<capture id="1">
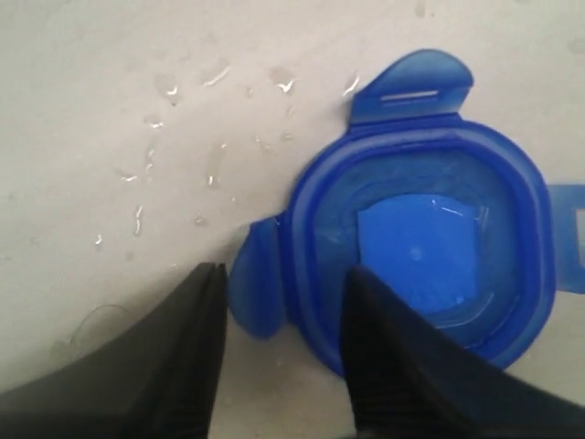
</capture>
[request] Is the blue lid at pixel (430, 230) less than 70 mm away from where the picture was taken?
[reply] no
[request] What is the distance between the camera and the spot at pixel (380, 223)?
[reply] Relative to the camera, the spot at pixel (380, 223) sits at a depth of 134 mm.
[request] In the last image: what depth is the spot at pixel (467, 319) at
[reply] The distance between the camera and the spot at pixel (467, 319) comes out to 135 mm.
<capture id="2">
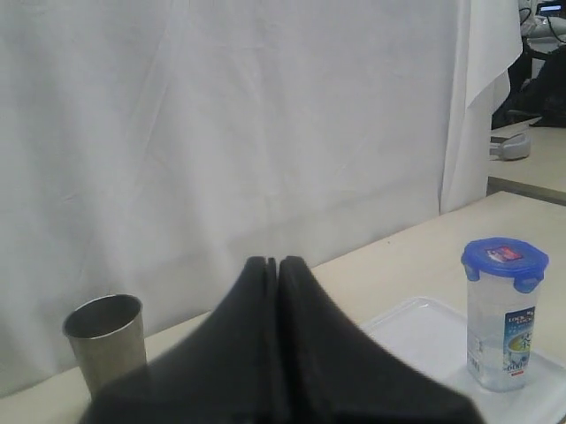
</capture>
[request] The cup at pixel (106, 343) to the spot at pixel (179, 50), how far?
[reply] Going straight from the cup at pixel (106, 343) to the spot at pixel (179, 50) covers 409 mm.
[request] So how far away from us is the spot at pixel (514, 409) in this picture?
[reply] The range from the camera to the spot at pixel (514, 409) is 503 mm.
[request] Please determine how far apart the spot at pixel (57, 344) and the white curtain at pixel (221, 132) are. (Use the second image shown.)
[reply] The distance separating the spot at pixel (57, 344) and the white curtain at pixel (221, 132) is roughly 400 mm.
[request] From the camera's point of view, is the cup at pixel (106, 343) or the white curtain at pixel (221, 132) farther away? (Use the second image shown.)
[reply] Between the white curtain at pixel (221, 132) and the cup at pixel (106, 343), the object deeper in the scene is the white curtain.
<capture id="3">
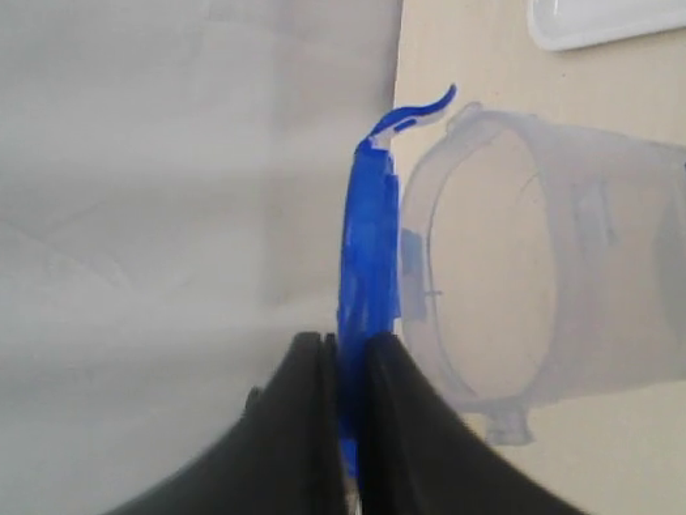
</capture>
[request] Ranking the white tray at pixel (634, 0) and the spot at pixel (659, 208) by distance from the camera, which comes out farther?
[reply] Comparing the white tray at pixel (634, 0) with the spot at pixel (659, 208), the object at greater depth is the white tray at pixel (634, 0).
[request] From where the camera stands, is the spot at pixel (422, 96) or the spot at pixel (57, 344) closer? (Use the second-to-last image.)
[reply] For the spot at pixel (422, 96) versus the spot at pixel (57, 344), closer to the camera is the spot at pixel (57, 344).
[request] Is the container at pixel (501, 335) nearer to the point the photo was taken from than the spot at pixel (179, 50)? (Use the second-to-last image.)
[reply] yes
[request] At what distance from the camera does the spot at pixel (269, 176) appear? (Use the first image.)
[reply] As far as I can tell, the spot at pixel (269, 176) is 136 mm from the camera.
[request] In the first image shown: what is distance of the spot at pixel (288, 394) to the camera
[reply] Seen from the camera, the spot at pixel (288, 394) lies at a depth of 140 mm.
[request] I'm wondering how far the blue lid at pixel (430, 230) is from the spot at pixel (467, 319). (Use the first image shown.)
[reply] Measured in 3D, the distance from the spot at pixel (467, 319) to the blue lid at pixel (430, 230) is 29 mm.
